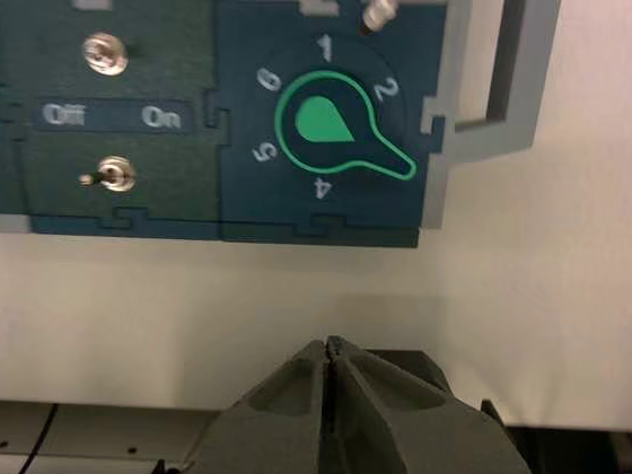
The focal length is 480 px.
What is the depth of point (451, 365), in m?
0.26
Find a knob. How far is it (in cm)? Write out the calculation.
Location: (327, 123)
Edges: (344, 170), (350, 77)
Size in the image = √((350 − 344)² + (170 − 77)²) = 93 px
Actual size ≈ 3.8 cm
Depth = focal length × actual size / size in the image = 480 × 3.8 / 93 = 19.6 cm
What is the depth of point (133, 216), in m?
0.24
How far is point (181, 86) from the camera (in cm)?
21.8
